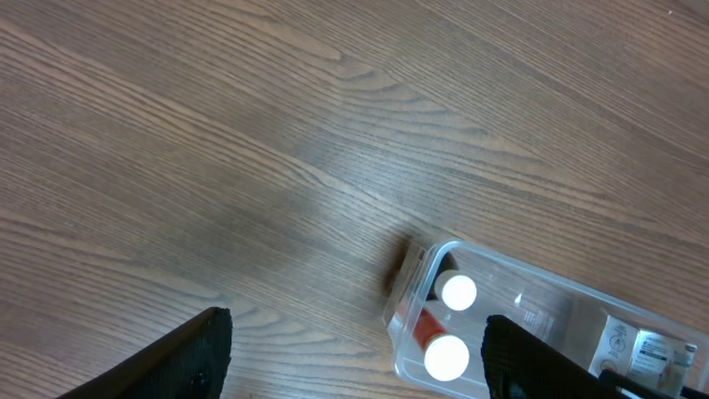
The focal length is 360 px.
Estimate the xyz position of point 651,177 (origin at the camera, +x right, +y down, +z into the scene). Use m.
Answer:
(0.377, -0.029, 0.453)

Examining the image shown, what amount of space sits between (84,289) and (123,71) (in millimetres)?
220

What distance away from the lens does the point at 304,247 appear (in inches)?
15.25

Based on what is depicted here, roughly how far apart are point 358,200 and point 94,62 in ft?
0.96

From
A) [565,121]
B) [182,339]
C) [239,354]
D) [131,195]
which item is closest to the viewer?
[182,339]

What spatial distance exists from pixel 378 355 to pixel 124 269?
283 millimetres

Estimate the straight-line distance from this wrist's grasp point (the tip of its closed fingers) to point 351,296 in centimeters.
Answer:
31.2

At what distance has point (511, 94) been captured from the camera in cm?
41.7

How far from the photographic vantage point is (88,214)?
13.83 inches

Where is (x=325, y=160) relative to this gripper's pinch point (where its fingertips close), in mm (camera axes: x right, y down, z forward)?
(-32, -77, 291)

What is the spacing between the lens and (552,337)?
442 mm

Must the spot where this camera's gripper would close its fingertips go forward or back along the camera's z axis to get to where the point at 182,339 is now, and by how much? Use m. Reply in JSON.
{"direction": "back", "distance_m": 0.022}

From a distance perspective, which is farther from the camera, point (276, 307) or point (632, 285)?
point (632, 285)

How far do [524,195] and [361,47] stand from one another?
25.4 cm

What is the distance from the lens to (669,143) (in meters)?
0.46

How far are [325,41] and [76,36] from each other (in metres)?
0.24

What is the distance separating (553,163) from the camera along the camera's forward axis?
43.0cm

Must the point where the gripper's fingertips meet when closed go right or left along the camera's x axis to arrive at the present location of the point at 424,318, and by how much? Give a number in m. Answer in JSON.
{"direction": "right", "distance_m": 0.061}

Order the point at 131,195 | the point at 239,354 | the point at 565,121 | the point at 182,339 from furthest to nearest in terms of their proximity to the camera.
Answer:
the point at 565,121
the point at 239,354
the point at 131,195
the point at 182,339

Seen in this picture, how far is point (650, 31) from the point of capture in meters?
0.44

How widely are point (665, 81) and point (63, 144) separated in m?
0.69

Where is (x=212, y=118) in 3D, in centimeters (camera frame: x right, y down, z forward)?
(-14.7, -8.4, 36.5)

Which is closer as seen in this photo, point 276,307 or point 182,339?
point 182,339

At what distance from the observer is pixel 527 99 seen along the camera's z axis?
421 millimetres

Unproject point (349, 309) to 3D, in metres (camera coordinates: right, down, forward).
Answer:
(-0.007, 0.121, 0.399)

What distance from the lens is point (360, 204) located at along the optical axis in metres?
0.40

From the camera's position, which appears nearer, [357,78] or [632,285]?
[357,78]
